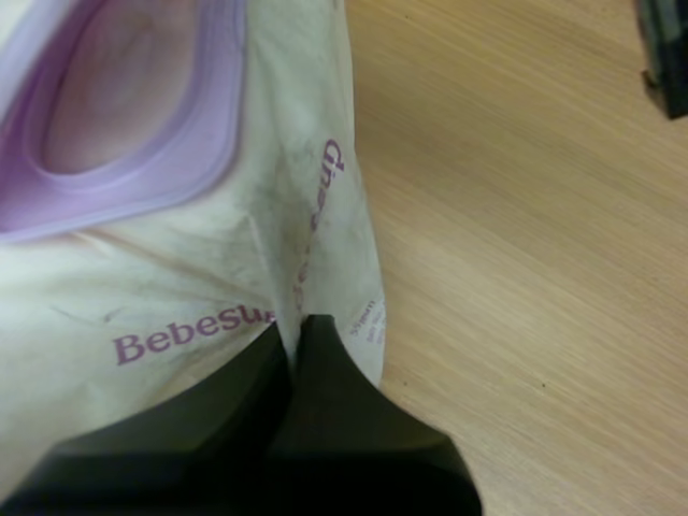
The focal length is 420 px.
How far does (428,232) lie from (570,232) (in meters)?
0.067

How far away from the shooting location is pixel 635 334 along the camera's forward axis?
16.8cm

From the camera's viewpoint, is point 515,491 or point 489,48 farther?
point 489,48

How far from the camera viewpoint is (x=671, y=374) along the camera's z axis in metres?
0.162

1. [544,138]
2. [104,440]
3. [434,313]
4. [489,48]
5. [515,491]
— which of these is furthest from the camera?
[489,48]

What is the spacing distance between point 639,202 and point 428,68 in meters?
0.127

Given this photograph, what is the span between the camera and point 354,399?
7.6cm

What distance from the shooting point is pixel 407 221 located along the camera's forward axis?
17.9 cm

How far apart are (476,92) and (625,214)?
0.096m

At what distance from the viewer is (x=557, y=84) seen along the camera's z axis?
9.26 inches

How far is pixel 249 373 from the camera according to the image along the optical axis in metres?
0.090

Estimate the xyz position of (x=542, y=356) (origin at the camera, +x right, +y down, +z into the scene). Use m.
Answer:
(0.073, 0.038, 0.159)

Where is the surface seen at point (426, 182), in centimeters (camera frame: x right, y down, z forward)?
(3.4, -3.4, 19.1)

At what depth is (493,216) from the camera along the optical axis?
187mm

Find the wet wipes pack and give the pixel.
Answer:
(195, 280)

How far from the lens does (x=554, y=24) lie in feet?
0.860

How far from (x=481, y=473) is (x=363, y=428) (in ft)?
0.315

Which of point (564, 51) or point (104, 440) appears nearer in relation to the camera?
point (104, 440)
